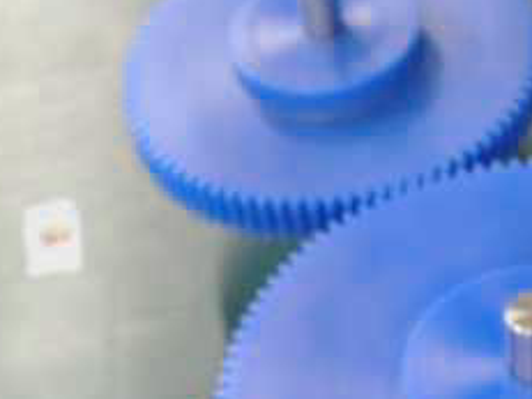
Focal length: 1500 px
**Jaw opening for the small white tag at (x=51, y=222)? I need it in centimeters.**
around 1.8 centimeters

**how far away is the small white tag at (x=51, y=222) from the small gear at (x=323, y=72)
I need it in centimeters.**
around 10.7 centimeters

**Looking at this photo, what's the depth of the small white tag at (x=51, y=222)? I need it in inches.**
around 18.1 inches

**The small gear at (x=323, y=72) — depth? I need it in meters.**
around 0.393 meters

